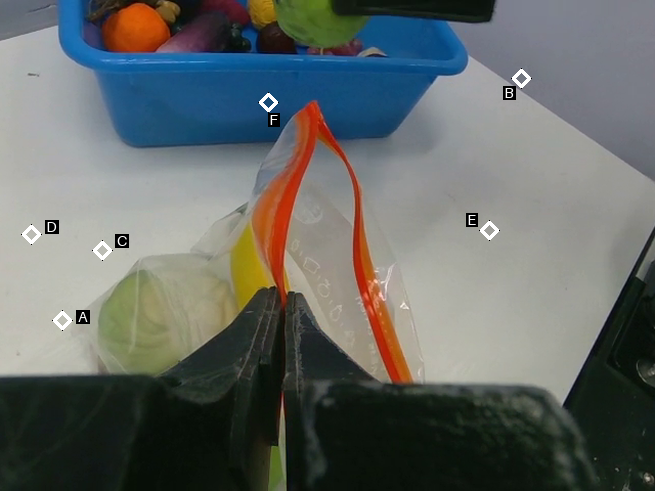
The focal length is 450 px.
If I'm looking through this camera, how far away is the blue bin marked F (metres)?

About 0.437 m

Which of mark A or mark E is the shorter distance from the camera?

Mark A

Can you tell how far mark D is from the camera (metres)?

About 0.369 m

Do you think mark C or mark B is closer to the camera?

Mark C

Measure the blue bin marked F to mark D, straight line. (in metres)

About 0.249 m

